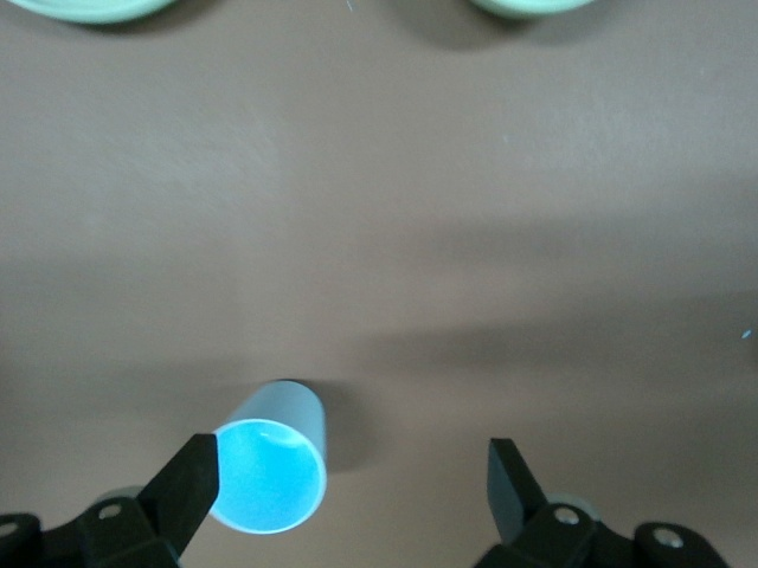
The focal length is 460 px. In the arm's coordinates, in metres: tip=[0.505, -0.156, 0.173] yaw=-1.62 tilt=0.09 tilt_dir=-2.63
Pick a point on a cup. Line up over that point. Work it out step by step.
Cup: pixel (272, 440)
Spot straight below the gripper: (357, 333)
Error right in the image ≈ -0.067 m
Error up in the image ≈ -0.081 m
Image right, in the arm's axes = (cos(yaw), sin(yaw)) = (cos(-1.62), sin(-1.62)) = (-0.049, -0.999)
Image up, in the arm's axes = (-sin(yaw), cos(yaw)) = (0.999, -0.049)
Move = error right · image right + error up · image up = -0.067 · (-0.049, -0.999) + (-0.081) · (0.999, -0.049) = (-0.078, 0.071) m
Goal = tip + move = (0.505, -0.156) + (-0.078, 0.071) = (0.427, -0.085) m
Distance to move = √((-0.078)² + 0.071²) = 0.105 m
Lined up before moving (within 0.02 m)? 0.105 ≥ 0.02, so no
